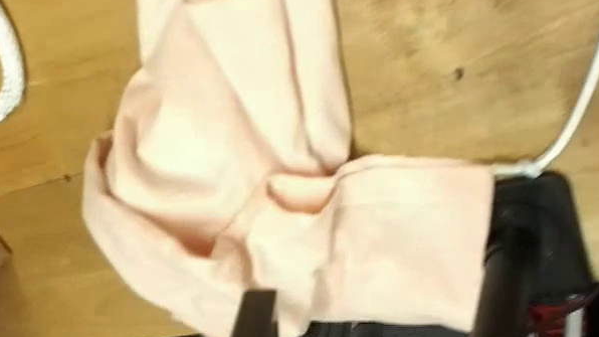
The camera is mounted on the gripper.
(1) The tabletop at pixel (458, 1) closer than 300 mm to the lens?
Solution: no
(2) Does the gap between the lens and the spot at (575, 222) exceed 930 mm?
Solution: no
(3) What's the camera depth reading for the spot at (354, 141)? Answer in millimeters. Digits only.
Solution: 445
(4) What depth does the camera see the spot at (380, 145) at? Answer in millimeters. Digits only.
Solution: 440
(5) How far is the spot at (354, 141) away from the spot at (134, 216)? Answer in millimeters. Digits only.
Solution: 141
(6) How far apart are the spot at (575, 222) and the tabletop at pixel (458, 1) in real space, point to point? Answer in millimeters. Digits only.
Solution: 144
